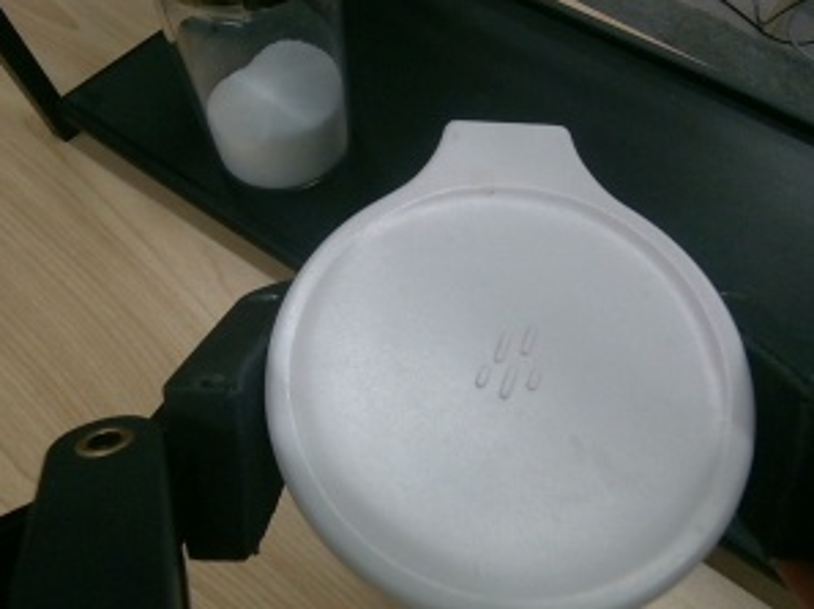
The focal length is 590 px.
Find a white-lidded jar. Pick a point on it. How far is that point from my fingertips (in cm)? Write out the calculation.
Where the fingertips would meet: at (485, 326), depth ≈ 11.2 cm
White-lidded jar: at (249, 4), depth ≈ 16.7 cm
Ahead = object depth - fingertip depth = 16.7 - 11.2 = 5.5 cm
Right of the fingertips ≈ -6.2 cm
Down from the fingertips ≈ -8.7 cm
Straight-line distance = sqrt(ahead^2 + right^2 + down^2) = sqrt(5.5^2 + (-6.2)^2 + (-8.7)^2) = 12.0 cm
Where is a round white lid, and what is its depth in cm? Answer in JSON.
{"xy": [509, 397], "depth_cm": 7.5}
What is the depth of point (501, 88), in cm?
28.1
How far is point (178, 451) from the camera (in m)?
0.071
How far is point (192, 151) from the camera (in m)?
0.253
